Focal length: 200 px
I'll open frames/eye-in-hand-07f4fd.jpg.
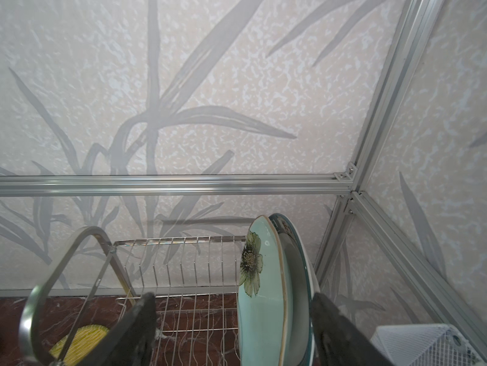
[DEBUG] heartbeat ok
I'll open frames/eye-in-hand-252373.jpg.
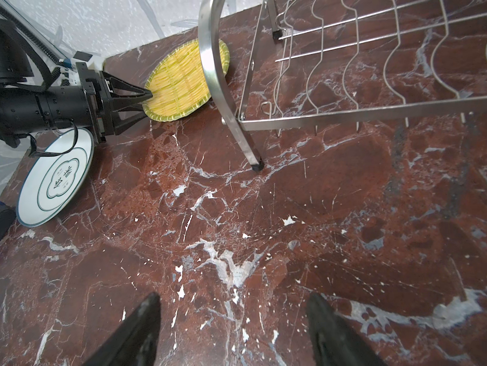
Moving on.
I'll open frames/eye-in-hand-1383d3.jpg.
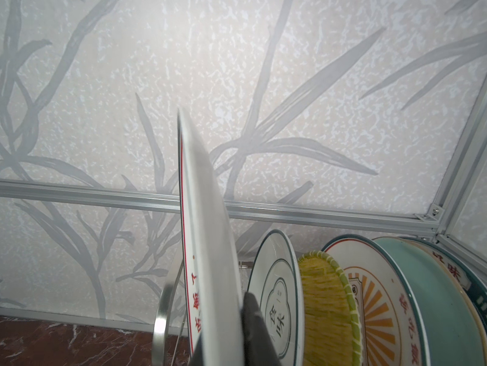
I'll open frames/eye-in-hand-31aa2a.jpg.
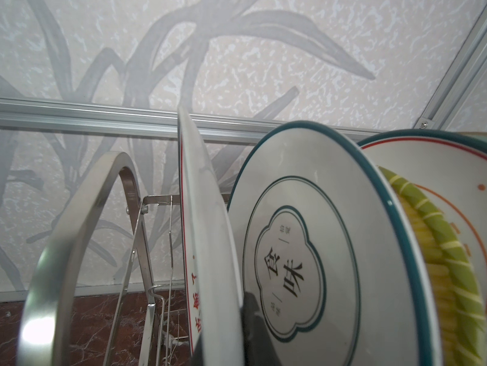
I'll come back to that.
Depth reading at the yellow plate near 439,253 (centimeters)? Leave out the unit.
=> 11.1
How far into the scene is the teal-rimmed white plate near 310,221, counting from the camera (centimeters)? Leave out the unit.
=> 13.2
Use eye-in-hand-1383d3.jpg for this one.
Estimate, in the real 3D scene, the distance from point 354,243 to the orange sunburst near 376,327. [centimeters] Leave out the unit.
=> 8.5
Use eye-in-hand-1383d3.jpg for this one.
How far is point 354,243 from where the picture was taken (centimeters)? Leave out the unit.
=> 27.4
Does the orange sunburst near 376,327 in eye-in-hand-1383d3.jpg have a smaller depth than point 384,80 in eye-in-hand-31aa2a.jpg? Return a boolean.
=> True
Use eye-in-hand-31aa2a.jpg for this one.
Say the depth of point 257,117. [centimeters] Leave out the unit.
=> 35.5
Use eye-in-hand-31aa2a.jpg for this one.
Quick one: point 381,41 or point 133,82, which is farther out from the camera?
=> point 381,41
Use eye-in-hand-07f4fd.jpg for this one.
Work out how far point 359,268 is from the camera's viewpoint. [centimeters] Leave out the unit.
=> 48.9
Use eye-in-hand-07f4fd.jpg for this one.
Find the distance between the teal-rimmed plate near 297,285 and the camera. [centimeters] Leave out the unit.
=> 21.6
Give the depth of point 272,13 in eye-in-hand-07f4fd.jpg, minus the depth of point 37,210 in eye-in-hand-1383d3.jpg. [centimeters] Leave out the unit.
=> -16.6
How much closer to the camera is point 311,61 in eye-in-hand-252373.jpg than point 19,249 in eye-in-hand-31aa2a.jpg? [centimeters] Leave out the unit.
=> 8.5
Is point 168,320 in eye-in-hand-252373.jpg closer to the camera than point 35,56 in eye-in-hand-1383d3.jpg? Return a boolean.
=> True
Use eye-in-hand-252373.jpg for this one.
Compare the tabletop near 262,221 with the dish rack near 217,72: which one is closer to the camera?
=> dish rack
